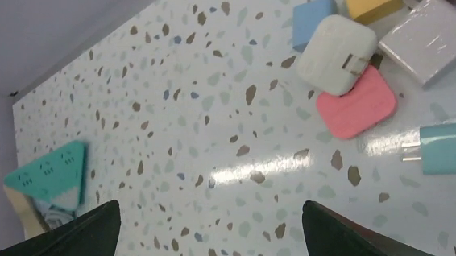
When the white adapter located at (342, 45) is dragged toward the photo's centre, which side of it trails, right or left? Right.
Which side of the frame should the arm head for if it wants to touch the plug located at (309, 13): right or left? Right.
